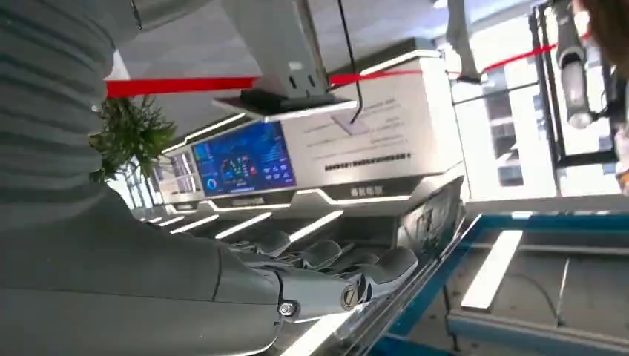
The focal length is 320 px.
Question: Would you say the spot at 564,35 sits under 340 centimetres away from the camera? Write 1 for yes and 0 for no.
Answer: 1

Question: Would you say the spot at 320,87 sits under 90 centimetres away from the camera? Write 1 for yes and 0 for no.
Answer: 0

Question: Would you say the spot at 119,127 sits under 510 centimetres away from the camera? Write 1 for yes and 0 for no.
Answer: 1

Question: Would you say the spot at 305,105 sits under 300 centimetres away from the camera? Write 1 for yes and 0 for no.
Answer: 1

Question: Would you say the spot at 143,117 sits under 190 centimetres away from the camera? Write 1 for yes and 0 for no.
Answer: 0

